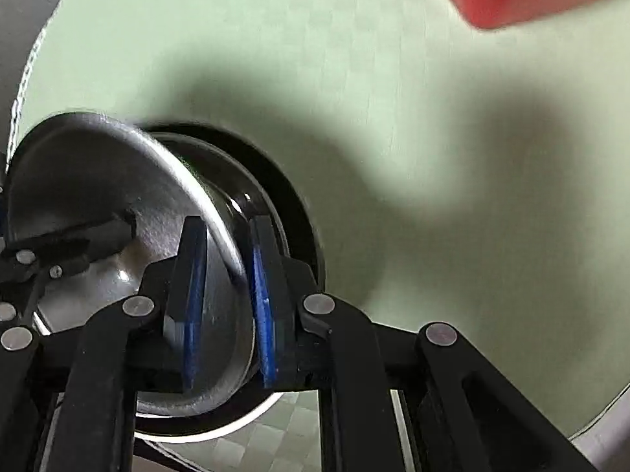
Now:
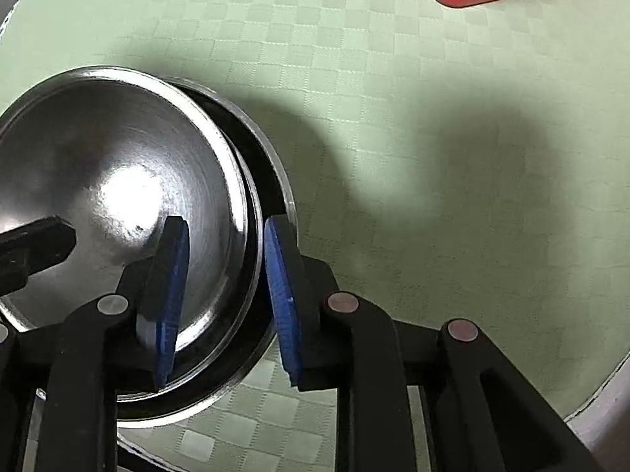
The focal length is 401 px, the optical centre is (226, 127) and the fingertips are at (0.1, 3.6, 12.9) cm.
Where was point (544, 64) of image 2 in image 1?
[571, 88]
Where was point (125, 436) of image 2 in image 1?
[163, 442]
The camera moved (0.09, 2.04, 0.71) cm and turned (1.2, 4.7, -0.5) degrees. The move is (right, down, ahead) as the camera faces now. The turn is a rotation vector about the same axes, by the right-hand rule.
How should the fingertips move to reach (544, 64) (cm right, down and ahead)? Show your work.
In image 1: (571, 88)
Lens distortion: too large to triangulate
Estimated depth ≈ 18.1 cm
Right of the camera ≈ 18.9 cm
Down from the camera ≈ -3.8 cm
From the fingertips = (right, down, depth) - fingertips = (18.9, -3.8, 18.1) - (0.1, 3.6, 12.9) = (18.8, -7.4, 5.2) cm
Would closing now pinch that exact spot? no
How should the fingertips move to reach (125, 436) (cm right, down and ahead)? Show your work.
In image 1: (163, 442)
Lens distortion: too large to triangulate
Estimated depth ≈ 16.3 cm
Right of the camera ≈ -5.4 cm
Down from the camera ≈ 16.6 cm
From the fingertips = (right, down, depth) - fingertips = (-5.4, 16.6, 16.3) - (0.1, 3.6, 12.9) = (-5.5, 13.0, 3.4) cm
Would closing now pinch that exact spot? no
